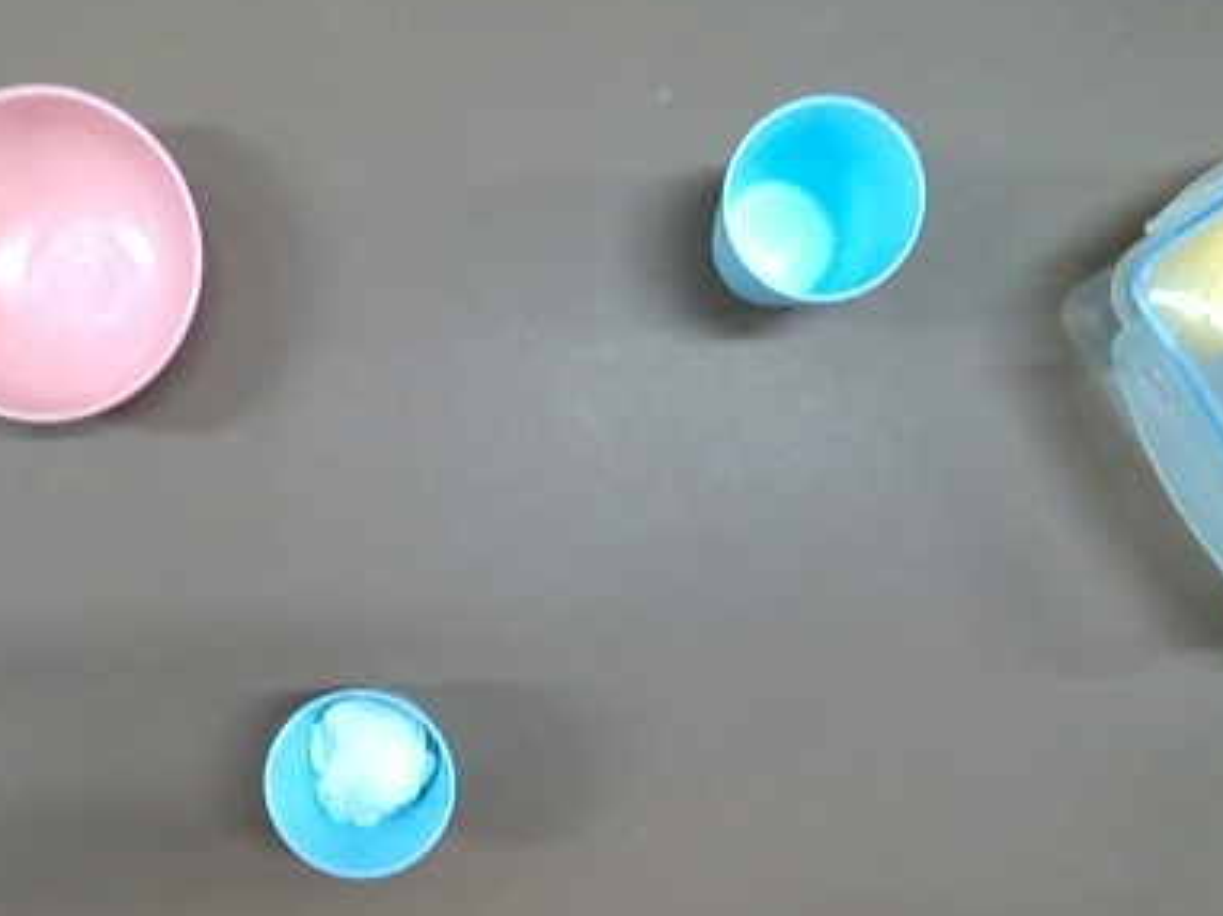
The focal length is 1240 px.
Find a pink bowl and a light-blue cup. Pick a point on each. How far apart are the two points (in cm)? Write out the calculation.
Pink bowl: pixel (40, 235), depth ≈ 54.5 cm
Light-blue cup: pixel (821, 203), depth ≈ 53.4 cm
Gap in the image plane ≈ 34.2 cm
Depth gap = 54.5 - 53.4 = 1.1 cm
Distance = sqrt(gap in the image plane^2 + depth gap^2) = sqrt(34.2^2 + 1.1^2) = 34.2 cm
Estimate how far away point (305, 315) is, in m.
0.555
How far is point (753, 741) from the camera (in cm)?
56.8
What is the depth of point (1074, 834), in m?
0.568
